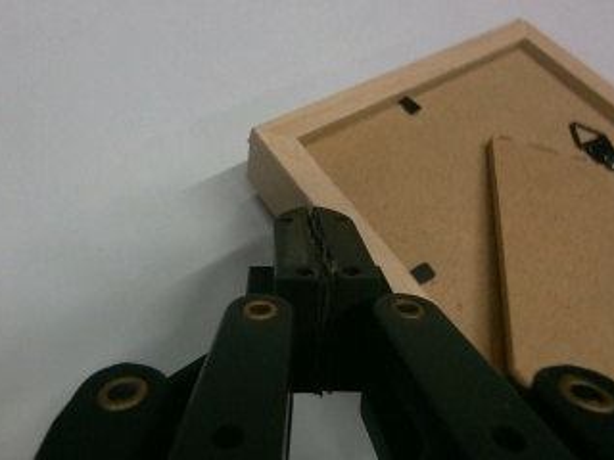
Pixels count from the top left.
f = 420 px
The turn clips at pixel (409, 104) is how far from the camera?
around 12.5cm
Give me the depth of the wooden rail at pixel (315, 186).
around 9.9cm
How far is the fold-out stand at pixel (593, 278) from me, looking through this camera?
around 10.0cm
